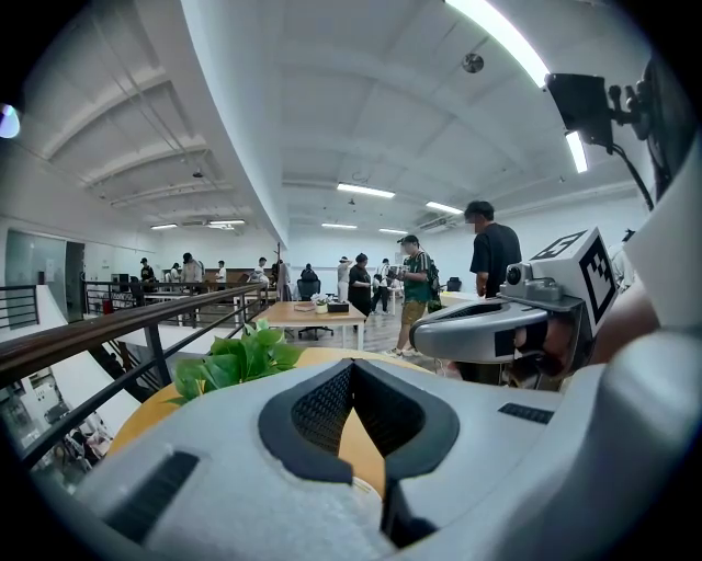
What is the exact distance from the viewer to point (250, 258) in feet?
16.696

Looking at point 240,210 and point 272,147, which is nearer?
point 272,147

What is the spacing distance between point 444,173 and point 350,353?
4.325 meters

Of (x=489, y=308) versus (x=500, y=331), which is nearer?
(x=500, y=331)

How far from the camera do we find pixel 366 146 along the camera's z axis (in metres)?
2.606

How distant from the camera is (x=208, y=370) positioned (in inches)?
7.39

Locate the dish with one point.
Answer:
(366, 490)

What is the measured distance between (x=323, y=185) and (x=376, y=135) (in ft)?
6.179

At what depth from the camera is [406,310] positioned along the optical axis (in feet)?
6.593

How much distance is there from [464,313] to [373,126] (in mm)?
3242

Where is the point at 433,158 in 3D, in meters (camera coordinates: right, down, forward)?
(1.702, -2.480, 2.772)

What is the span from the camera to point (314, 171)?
3.295m

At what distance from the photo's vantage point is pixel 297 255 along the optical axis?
18.755ft

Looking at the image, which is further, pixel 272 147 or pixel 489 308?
pixel 272 147

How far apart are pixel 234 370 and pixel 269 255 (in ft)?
18.787

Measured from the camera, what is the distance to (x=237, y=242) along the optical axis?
5011mm

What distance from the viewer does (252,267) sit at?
5.084m

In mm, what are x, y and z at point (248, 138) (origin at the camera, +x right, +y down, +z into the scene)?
(-1030, -1405, 1205)
